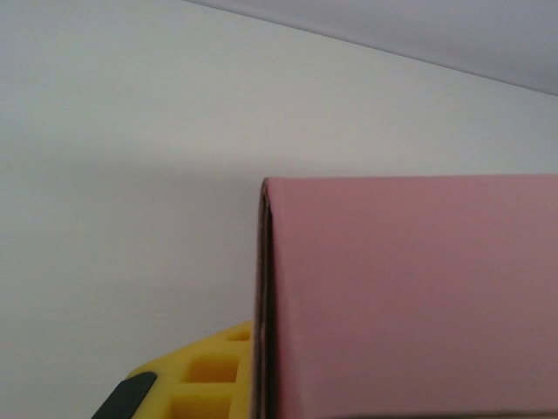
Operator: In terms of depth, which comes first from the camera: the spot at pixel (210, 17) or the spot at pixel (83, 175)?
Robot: the spot at pixel (83, 175)
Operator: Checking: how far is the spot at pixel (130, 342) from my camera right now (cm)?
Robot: approximately 19.4 cm
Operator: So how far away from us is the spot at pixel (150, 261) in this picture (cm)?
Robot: approximately 22.3 cm
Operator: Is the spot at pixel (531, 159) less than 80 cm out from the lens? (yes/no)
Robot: yes
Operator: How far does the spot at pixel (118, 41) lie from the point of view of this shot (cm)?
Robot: approximately 33.8 cm
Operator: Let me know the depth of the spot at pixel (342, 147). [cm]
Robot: approximately 34.0 cm
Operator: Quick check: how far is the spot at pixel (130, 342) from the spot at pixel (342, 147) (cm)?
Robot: approximately 25.1 cm
